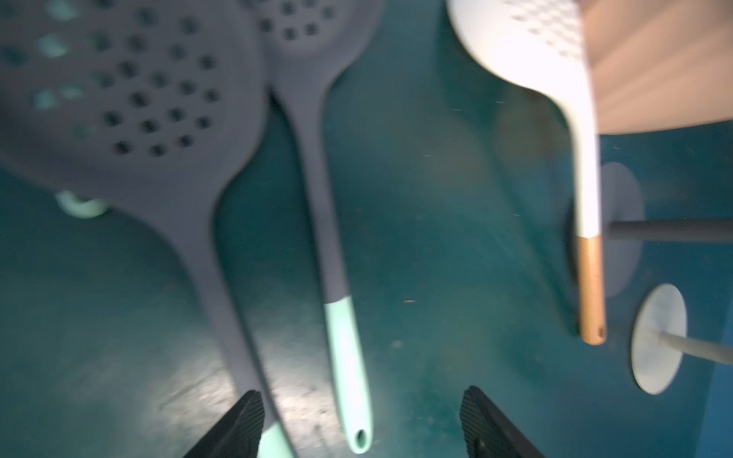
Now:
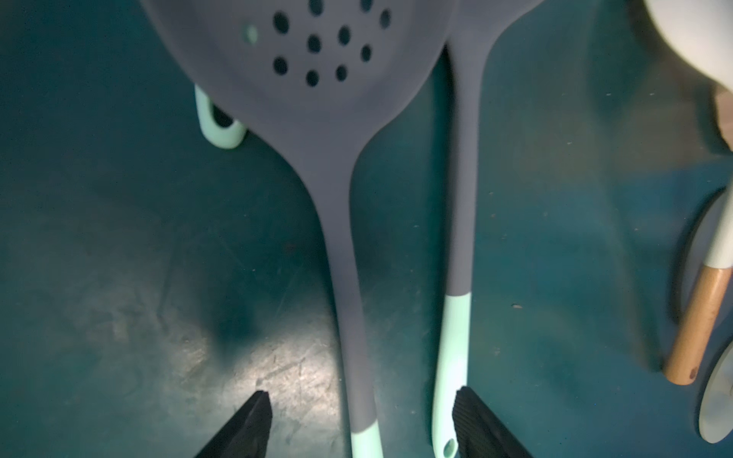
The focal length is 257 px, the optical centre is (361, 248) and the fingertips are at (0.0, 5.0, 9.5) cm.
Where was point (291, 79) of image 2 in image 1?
[130, 156]
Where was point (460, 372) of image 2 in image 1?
[354, 368]
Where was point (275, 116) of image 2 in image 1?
[124, 187]
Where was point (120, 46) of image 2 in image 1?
out of view
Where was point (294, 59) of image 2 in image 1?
[134, 141]
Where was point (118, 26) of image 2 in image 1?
out of view
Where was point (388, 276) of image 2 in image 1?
[270, 296]
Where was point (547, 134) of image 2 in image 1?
[407, 150]
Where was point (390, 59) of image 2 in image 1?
[225, 122]
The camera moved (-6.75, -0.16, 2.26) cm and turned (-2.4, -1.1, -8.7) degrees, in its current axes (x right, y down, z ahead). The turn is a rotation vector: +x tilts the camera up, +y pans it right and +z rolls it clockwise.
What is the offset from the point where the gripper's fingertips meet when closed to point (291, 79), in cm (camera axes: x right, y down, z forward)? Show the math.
In image 1: (130, 156)
Lens distortion: small
With the camera's turn undone = (130, 156) rotated by (2.4, 1.1, 8.7) degrees = (152, 111)
Parallax in x = 152 - 291 = -139 px
Pixels from centre = 152 - 361 = -209 px
Depth = (focal length * move right - pixels from centre * move ahead) / parallax = (257 * (-6.75) - (-209) * 2.26) / (-139) = (-1734.75 - (-472.34)) / (-139) = -1262.41 / (-139) = 9.1 cm
Right of the camera ~ -2.5 cm
Down from the camera ~ -5.6 cm
From the fingertips = (right, down, depth) - fingertips = (-2.5, -5.6, 9.1) - (0.0, 5.0, 9.5) = (-2.5, -10.6, -0.4) cm
Between the fingers? no
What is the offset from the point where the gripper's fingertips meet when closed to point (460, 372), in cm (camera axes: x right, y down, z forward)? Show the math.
In image 1: (354, 368)
Lens distortion: small
With the camera's turn undone = (354, 368) rotated by (2.4, 1.1, 8.7) degrees = (342, 353)
Parallax in x = 342 - 460 = -118 px
Pixels from centre = 342 - 361 = -19 px
Depth = (focal length * move right - pixels from centre * move ahead) / parallax = (257 * (-6.75) - (-19) * 2.26) / (-118) = (-1734.75 - (-42.94)) / (-118) = -1691.81 / (-118) = 14.3 cm
Right of the camera ~ 5.5 cm
Down from the camera ~ 6.4 cm
From the fingertips = (right, down, depth) - fingertips = (5.5, 6.4, 14.3) - (0.0, 5.0, 9.5) = (5.5, 1.4, 4.8) cm
Between the fingers? no
